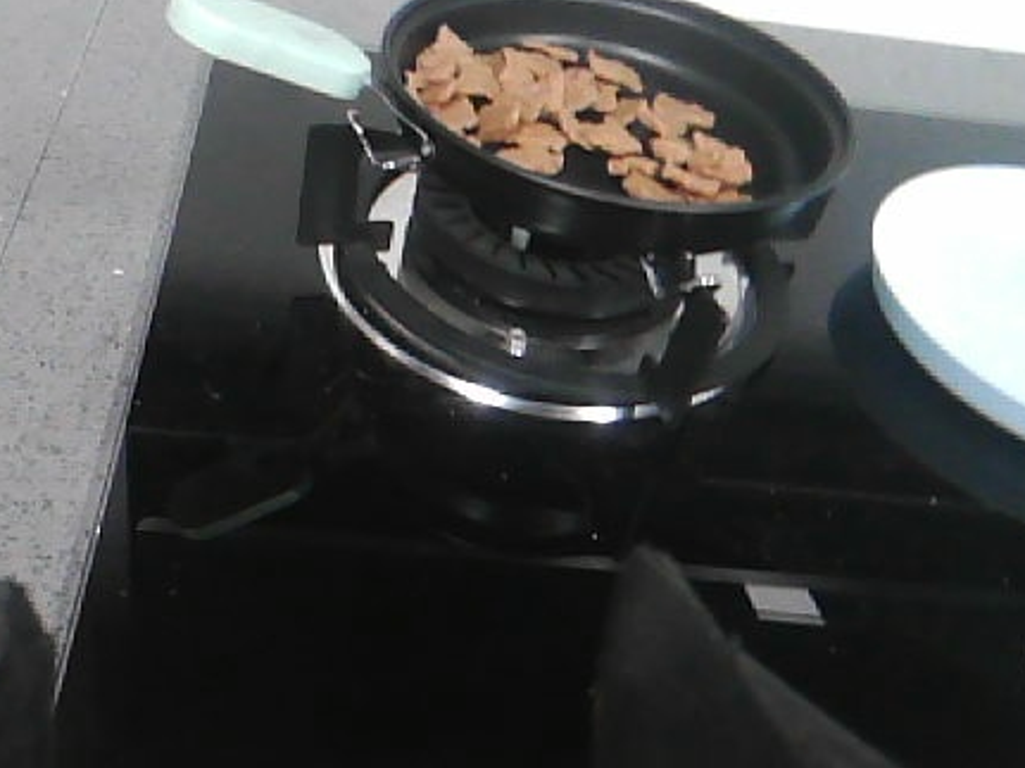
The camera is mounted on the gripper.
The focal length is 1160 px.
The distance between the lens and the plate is 49.9 centimeters.
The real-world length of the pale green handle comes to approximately 6.4 centimeters.
